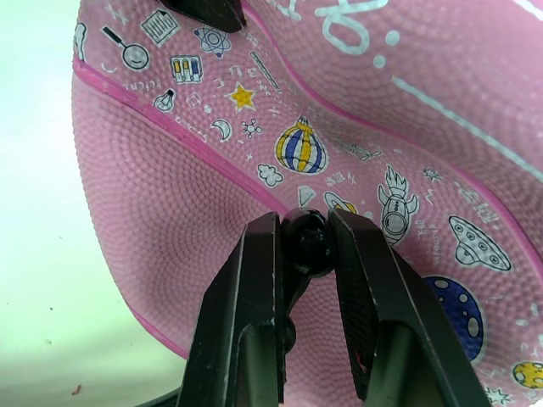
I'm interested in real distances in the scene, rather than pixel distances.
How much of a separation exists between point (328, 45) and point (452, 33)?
0.022 meters

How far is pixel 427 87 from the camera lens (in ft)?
0.202

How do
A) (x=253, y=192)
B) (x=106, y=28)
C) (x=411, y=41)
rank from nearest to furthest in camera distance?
(x=411, y=41) → (x=106, y=28) → (x=253, y=192)

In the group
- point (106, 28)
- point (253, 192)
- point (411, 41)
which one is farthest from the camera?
point (253, 192)

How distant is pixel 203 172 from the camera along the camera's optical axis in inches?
4.23

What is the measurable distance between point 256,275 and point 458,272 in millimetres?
55

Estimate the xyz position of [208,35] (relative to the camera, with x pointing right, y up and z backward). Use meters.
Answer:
(-0.018, 0.048, -0.095)

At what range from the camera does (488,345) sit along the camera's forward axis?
0.083 meters

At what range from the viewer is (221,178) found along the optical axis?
0.364ft

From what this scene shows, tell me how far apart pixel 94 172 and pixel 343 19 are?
8.2 cm

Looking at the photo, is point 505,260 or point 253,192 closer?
point 505,260

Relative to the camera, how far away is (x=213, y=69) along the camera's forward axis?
0.101m

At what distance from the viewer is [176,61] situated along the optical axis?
0.319ft

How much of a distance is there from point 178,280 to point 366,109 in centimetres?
7.8

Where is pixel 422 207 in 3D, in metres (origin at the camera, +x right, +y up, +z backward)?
(0.042, -0.002, -0.092)

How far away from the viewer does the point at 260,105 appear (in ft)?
0.362

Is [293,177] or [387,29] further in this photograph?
[293,177]

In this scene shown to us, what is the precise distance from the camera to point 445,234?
88 millimetres

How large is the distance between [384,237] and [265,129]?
56mm

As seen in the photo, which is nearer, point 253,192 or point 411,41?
point 411,41

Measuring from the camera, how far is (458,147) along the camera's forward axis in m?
0.067

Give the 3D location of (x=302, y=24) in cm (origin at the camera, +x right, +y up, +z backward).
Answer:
(0.6, 3.6, -6.8)

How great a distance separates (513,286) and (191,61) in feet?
0.343
